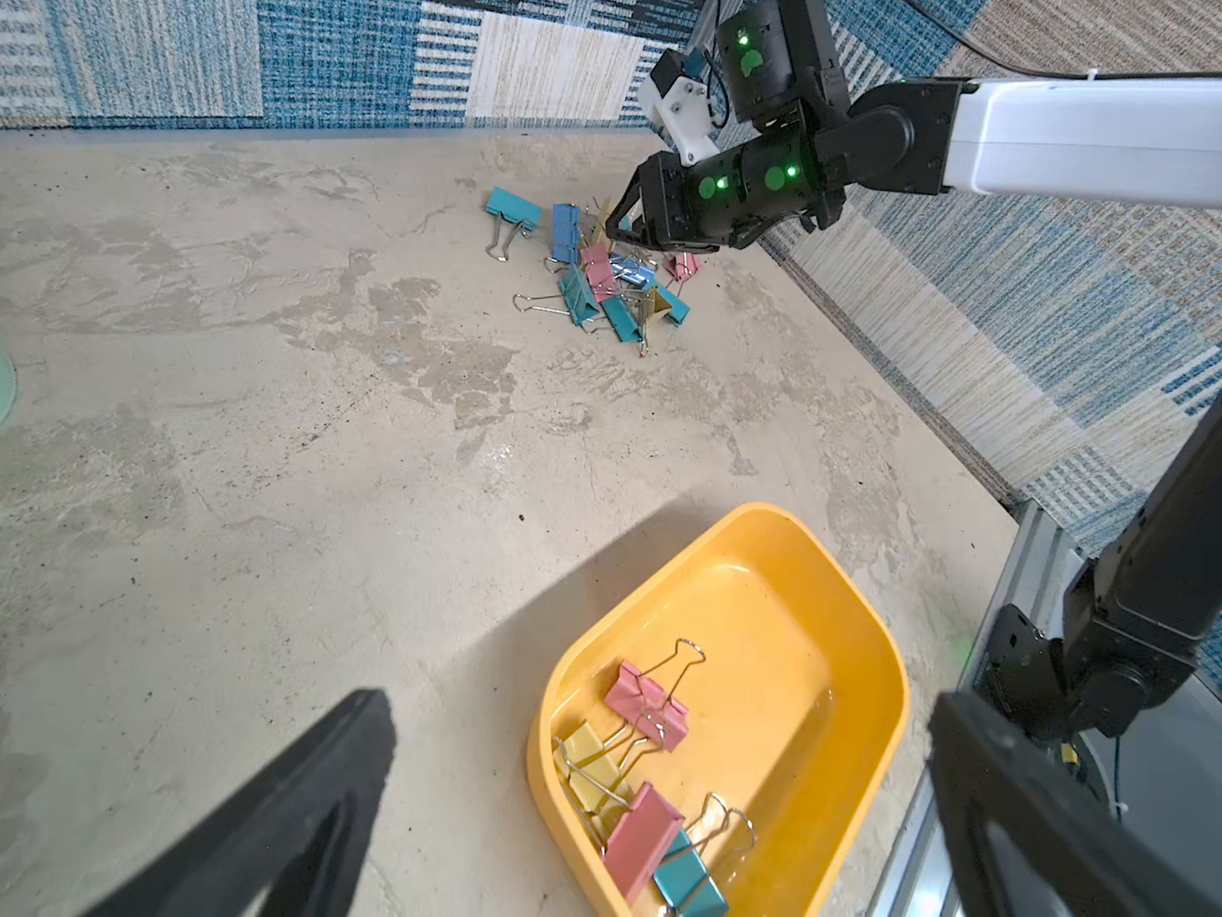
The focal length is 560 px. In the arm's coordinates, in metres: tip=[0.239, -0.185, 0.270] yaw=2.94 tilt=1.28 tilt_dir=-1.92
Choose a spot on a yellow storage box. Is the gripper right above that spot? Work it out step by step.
Yellow storage box: at (769, 607)
Spot straight below the gripper: (435, 890)
Gap right in the picture: about 0.205 m
Gap up in the picture: about 0.166 m
Picture right, in the arm's axes = (cos(yaw), sin(yaw)) = (cos(2.94), sin(2.94)) = (-0.980, 0.200)
Picture up, in the arm's axes = (-sin(yaw), cos(yaw)) = (-0.200, -0.980)
Move = gap right * picture right + gap up * picture up = 0.205 * (-0.980, 0.200) + 0.166 * (-0.200, -0.980) = (-0.234, -0.122) m
New position = tip + move = (0.239, -0.185) + (-0.234, -0.122) = (0.005, -0.307) m
Length of the move = sqrt((-0.234)^2 + (-0.122)^2) = 0.264 m
Lined up (within 0.02 m)? 0.264 >= 0.02, so no
